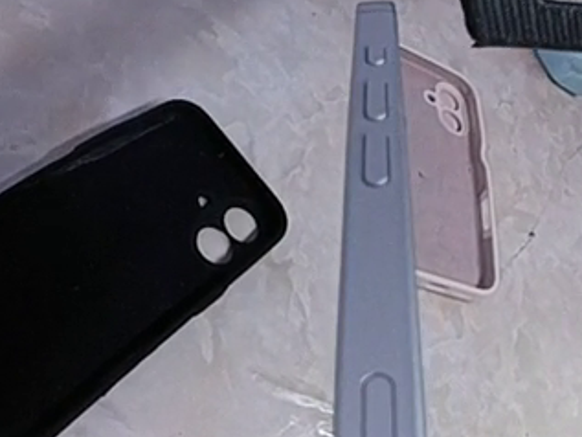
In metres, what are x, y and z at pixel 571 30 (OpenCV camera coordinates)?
(0.055, -0.037, 0.117)

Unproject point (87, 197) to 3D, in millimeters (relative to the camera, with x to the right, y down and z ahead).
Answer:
(-77, -7, 239)

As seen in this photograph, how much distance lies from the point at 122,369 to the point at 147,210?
2.59 inches

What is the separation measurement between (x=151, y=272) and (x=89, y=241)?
0.086ft

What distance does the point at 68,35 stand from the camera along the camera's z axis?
0.270m

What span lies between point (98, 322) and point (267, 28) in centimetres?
18.8

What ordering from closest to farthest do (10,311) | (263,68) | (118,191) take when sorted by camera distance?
1. (10,311)
2. (118,191)
3. (263,68)

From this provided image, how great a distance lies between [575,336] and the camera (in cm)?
35.5

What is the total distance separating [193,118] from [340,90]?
0.098 m

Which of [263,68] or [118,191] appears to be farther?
[263,68]

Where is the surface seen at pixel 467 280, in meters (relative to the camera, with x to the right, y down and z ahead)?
(0.090, 0.032, 0.325)

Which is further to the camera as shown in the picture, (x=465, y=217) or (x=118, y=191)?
(x=465, y=217)

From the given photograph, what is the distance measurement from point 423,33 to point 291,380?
0.260m

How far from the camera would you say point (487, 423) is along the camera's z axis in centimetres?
29.3

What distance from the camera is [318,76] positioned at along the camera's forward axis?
340 millimetres

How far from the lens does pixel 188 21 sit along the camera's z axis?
0.310 m

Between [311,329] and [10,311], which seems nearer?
[10,311]

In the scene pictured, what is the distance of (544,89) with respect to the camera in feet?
1.533

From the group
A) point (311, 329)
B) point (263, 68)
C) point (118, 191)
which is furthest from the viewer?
point (263, 68)

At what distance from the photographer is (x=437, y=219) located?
33.3cm

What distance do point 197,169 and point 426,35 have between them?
21.8 cm

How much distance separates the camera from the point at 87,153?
246mm

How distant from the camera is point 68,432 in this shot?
0.202 metres
